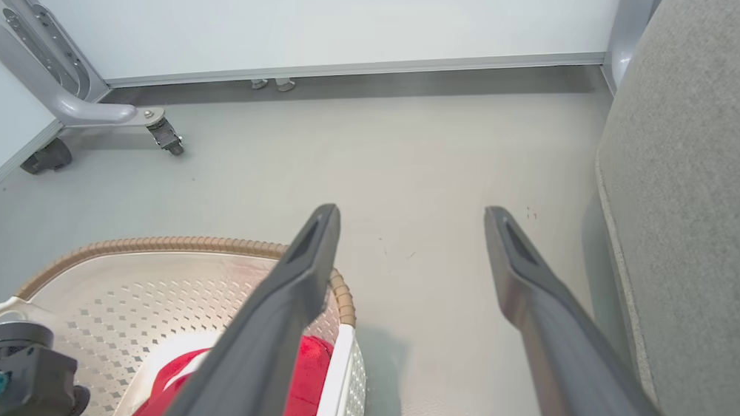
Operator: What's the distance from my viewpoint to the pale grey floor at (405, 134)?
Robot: 57.5 cm
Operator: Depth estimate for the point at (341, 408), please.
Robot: 20.6 cm
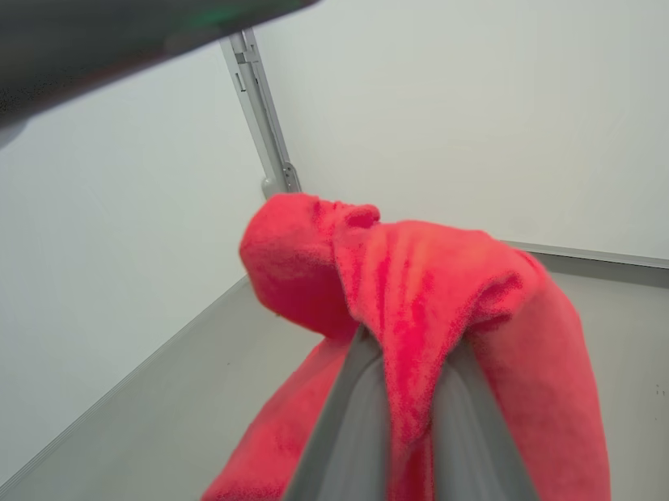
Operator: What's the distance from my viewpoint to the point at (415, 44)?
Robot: 68.7 cm
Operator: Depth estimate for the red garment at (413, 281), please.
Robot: 8.2 cm
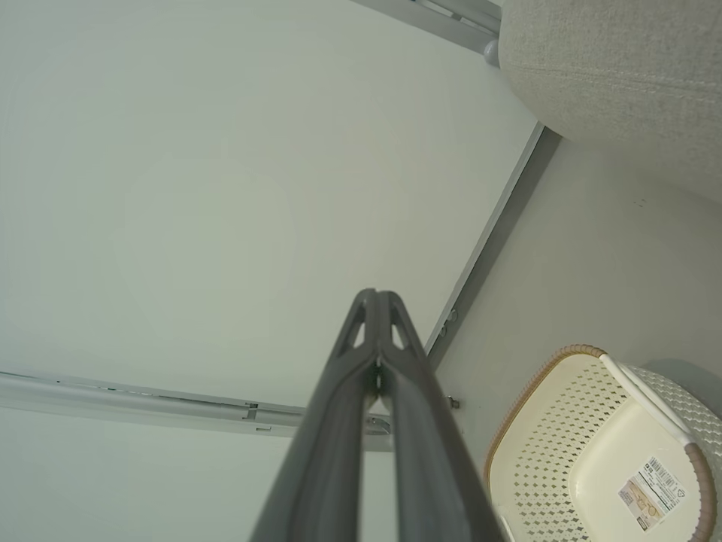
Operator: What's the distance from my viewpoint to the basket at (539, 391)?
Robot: 48.0 cm
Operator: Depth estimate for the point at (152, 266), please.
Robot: 79.6 cm
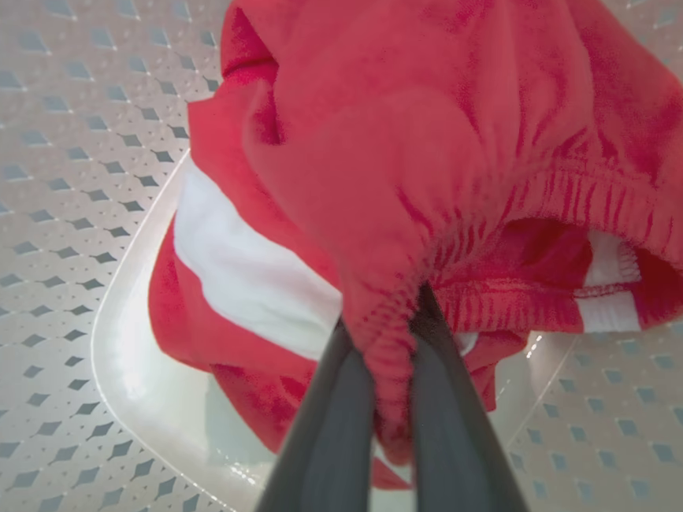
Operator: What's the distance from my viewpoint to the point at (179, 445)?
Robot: 16.8 cm
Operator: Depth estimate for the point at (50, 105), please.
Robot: 11.2 cm
